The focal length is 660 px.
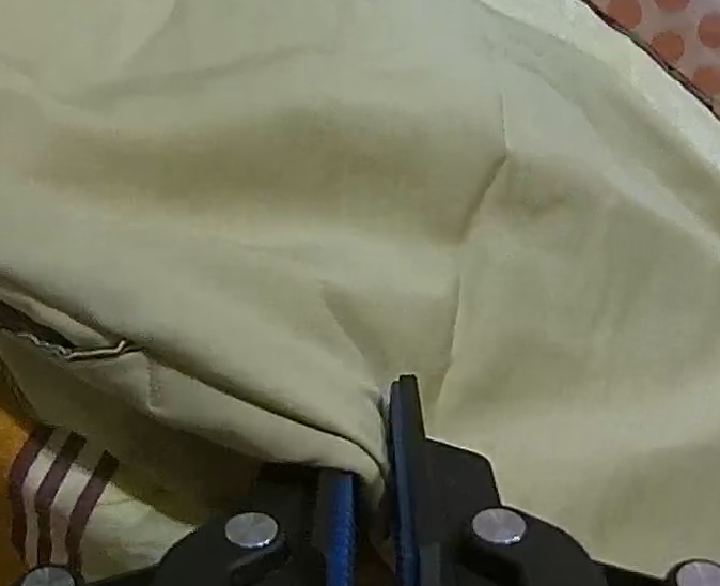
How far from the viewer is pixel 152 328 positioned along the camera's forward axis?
0.098 meters

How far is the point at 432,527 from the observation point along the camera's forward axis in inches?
3.31

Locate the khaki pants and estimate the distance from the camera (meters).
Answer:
[186, 136], 0.136 meters

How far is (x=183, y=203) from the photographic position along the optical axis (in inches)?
5.20

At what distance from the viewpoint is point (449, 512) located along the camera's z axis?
0.285ft

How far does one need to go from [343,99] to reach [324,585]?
126 millimetres

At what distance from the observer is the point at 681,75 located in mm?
457

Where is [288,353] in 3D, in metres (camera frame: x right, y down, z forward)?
(-0.012, 0.010, 0.107)

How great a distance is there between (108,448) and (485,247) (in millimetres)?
121

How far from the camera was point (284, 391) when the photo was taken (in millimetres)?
101

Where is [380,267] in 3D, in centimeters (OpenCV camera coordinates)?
(0.5, -0.6, 15.4)

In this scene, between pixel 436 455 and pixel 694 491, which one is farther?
pixel 694 491

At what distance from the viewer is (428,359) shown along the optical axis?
0.149 meters

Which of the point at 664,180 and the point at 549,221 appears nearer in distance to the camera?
the point at 549,221

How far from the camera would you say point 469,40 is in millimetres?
243

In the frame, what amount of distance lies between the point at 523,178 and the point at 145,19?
0.126 meters

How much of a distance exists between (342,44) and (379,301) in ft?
0.311

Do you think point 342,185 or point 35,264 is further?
point 342,185
